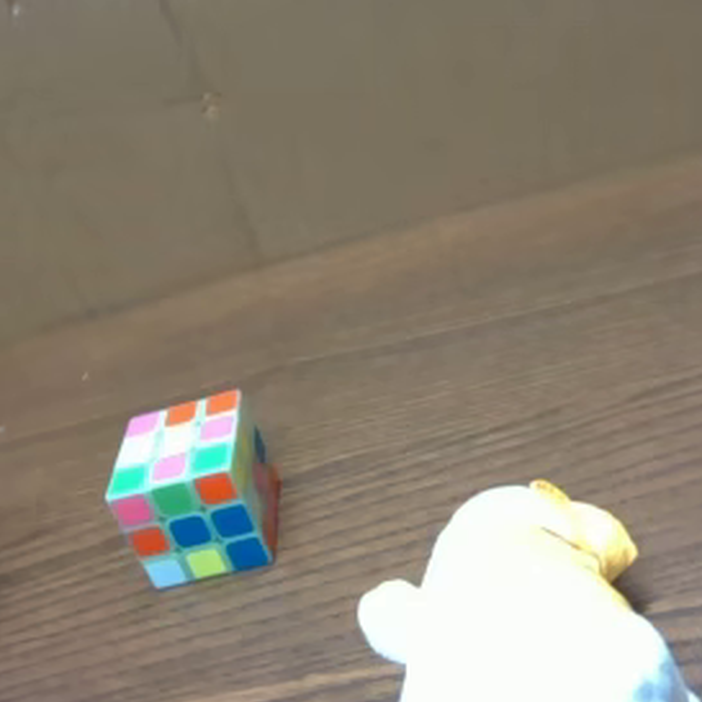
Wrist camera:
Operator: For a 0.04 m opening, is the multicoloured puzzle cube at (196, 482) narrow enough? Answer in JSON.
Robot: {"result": false}
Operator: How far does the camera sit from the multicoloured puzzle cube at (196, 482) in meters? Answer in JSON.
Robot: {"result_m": 0.340}
